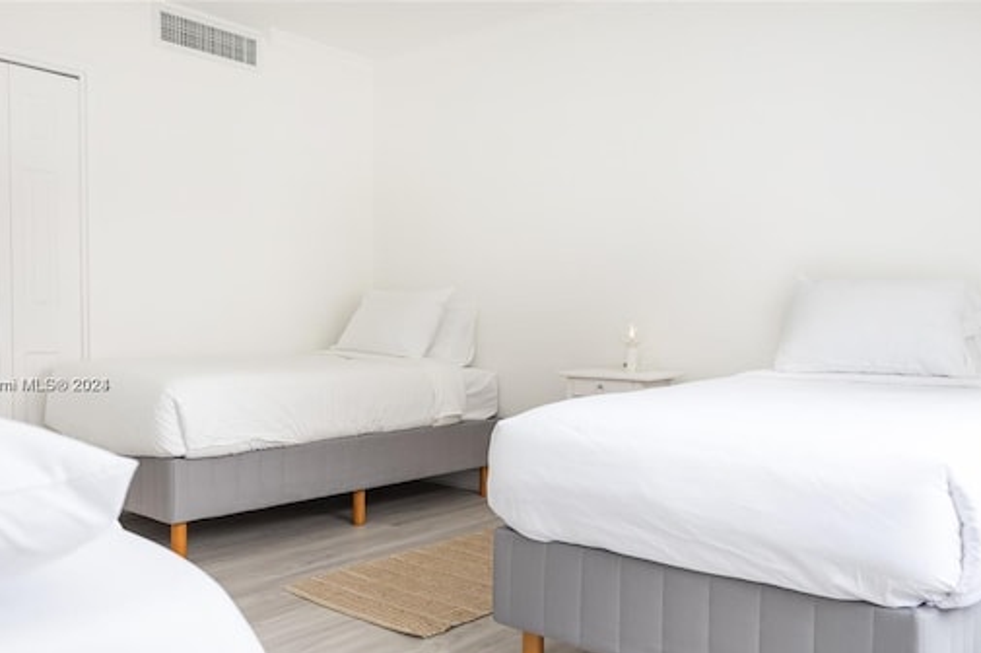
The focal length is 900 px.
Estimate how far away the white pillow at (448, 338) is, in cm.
478.9
